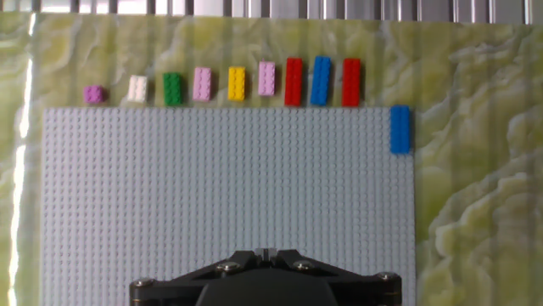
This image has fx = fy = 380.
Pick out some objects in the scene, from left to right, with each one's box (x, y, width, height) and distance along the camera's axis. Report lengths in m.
1. white lego brick: [41, 108, 375, 198], 0.377 m
2. purple lego brick: [84, 85, 20, 19], 0.371 m
3. white lego brick: [127, 76, 21, 27], 0.380 m
4. green lego brick: [163, 72, 19, 34], 0.373 m
5. pink lego brick: [193, 67, 18, 34], 0.376 m
6. yellow lego brick: [228, 67, 17, 34], 0.376 m
7. pink lego brick: [259, 61, 16, 35], 0.378 m
8. red lego brick: [285, 58, 18, 49], 0.377 m
9. blue lego brick: [311, 56, 20, 50], 0.378 m
10. red lego brick: [342, 59, 19, 48], 0.378 m
11. blue lego brick: [390, 105, 21, 49], 0.376 m

